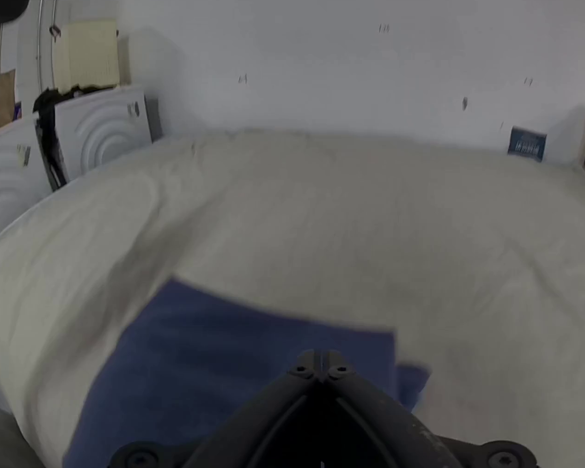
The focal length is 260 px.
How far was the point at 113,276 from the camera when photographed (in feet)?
0.96

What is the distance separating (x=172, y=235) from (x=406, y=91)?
98.2 centimetres

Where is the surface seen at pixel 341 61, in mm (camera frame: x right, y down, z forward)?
(178, -707, 911)

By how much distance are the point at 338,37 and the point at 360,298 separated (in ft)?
3.49

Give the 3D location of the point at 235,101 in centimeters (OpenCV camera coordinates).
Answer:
(-29.4, -64.2, 117.4)

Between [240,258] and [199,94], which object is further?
[199,94]

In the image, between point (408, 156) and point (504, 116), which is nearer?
point (408, 156)

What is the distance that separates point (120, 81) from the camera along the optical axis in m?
1.35

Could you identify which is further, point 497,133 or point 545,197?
point 497,133

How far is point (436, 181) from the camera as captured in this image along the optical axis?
480mm

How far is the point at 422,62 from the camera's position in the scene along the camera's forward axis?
79.0 cm

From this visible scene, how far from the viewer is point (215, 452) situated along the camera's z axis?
0.153 ft

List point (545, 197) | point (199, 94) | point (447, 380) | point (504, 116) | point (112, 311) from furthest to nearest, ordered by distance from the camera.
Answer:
point (199, 94)
point (504, 116)
point (545, 197)
point (112, 311)
point (447, 380)

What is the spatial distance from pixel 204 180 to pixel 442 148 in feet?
2.42

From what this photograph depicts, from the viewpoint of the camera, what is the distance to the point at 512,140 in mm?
772

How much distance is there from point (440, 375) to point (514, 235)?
0.909 feet

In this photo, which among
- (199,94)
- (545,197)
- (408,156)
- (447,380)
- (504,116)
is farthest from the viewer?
(199,94)

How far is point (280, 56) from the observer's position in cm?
98.5

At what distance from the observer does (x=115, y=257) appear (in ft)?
1.09

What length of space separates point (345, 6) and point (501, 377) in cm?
121.3

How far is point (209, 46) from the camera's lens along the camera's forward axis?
3.496 ft

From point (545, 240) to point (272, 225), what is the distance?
0.42 m

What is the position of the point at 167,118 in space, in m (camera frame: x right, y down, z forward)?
(-0.764, -0.677, 1.375)
